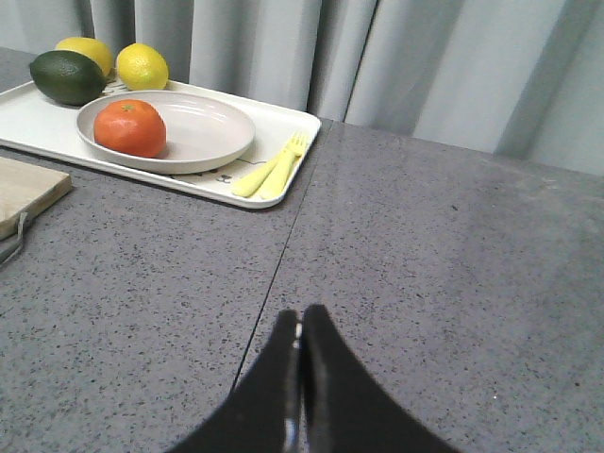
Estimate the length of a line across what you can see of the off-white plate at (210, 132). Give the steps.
True span ≈ 19.2 cm
Edge pixels: (78, 132), (254, 132)
Span in pixels = 254 - 78 = 176 px
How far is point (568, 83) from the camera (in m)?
0.645
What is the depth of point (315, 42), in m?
0.669
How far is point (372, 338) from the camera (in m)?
0.345
